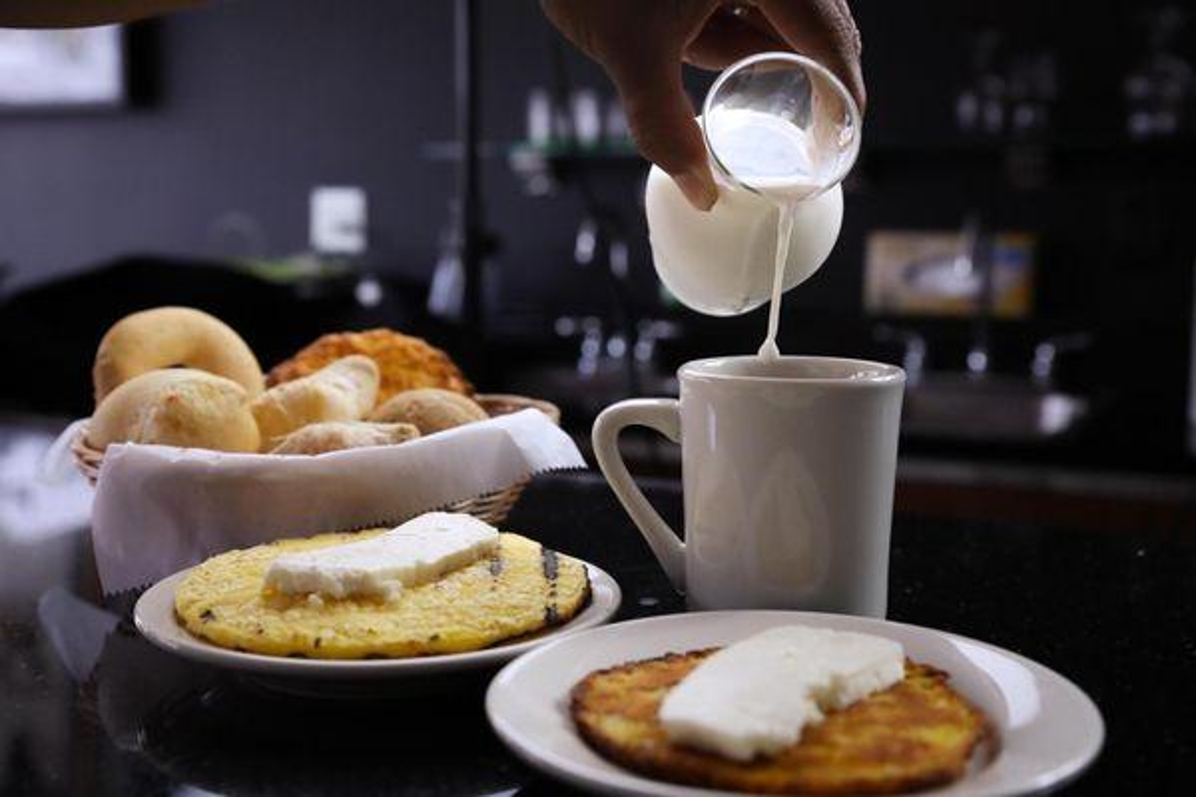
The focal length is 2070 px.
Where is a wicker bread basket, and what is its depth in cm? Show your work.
Pixel: (469, 505)
Edges: (74, 457), (557, 421)
Size in pixels = √((557 - 74)² + (457 - 421)²) = 484 px
Actual size ≈ 22.1 cm
Distance from the camera = focal length · actual size / size in pixels = 2070 · 22.1 / 484 = 94.5 cm
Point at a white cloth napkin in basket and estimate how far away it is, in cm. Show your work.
Pixel: (299, 493)
Edges: (92, 525), (575, 445)
Size in pixels = √((575 - 92)² + (525 - 445)²) = 490 px
Actual size ≈ 20.7 cm
Distance from the camera = focal length · actual size / size in pixels = 2070 · 20.7 / 490 = 87.4 cm
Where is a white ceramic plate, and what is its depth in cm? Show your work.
Pixel: (298, 668)
Edges: (150, 640), (616, 608)
Size in pixels = √((616 - 150)² + (640 - 608)²) = 467 px
Actual size ≈ 16.0 cm
Distance from the camera = focal length · actual size / size in pixels = 2070 · 16.0 / 467 = 70.9 cm
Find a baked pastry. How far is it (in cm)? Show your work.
Pixel: (375, 622)
Edges: (176, 610), (587, 594)
Size in pixels = √((587 - 176)² + (610 - 594)²) = 411 px
Actual size ≈ 14.3 cm
Distance from the camera = focal length · actual size / size in pixels = 2070 · 14.3 / 411 = 72.0 cm
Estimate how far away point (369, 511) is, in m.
0.880
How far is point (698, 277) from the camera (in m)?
0.895
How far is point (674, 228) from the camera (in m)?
0.887
